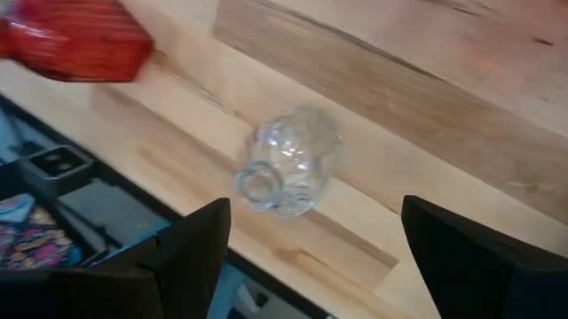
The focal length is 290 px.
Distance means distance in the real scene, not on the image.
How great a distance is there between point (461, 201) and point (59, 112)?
1.348ft

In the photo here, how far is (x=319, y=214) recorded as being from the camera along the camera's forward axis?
0.244m

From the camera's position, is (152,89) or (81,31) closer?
(81,31)

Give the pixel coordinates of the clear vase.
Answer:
(288, 173)

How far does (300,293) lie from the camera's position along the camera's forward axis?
0.937 feet

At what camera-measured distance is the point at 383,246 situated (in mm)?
233

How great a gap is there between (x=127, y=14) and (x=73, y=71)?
67 millimetres

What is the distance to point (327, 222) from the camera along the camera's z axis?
244 mm

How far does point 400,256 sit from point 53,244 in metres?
2.238

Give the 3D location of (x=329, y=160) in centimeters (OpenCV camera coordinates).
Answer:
(3.1, 0.1, 22.2)

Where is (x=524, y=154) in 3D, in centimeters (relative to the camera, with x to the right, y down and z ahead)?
(14.4, -0.3, 17.4)

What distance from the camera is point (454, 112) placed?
0.180 m

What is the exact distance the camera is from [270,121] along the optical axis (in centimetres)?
22.9

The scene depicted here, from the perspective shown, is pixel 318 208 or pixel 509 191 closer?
pixel 509 191

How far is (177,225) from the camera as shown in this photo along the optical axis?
0.079 meters

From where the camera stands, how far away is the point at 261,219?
26.9 centimetres

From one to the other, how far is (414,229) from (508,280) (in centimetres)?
3.6

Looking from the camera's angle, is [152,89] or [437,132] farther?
[152,89]
